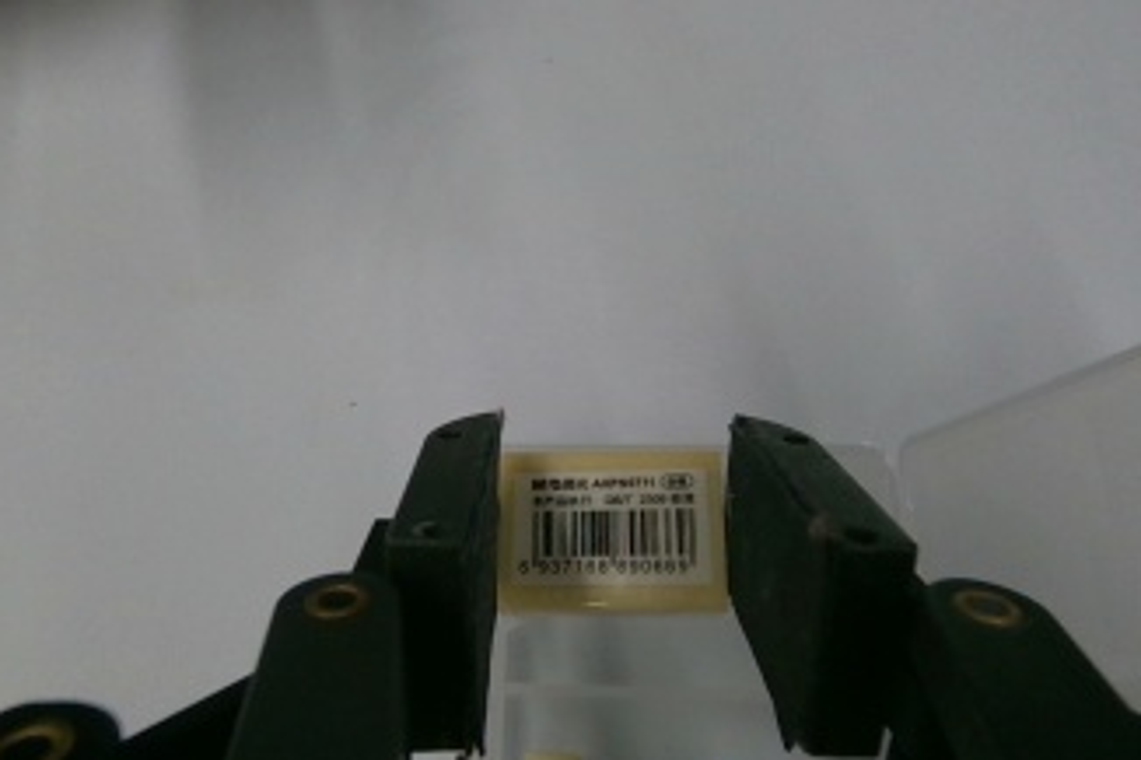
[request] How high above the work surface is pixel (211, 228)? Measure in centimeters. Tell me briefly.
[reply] Its height is 0.0 centimeters.
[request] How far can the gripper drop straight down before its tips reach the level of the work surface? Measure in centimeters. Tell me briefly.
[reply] The tips are 4.4 centimeters up.
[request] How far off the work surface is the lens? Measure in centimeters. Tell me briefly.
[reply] The camera is at 15.2 centimeters.
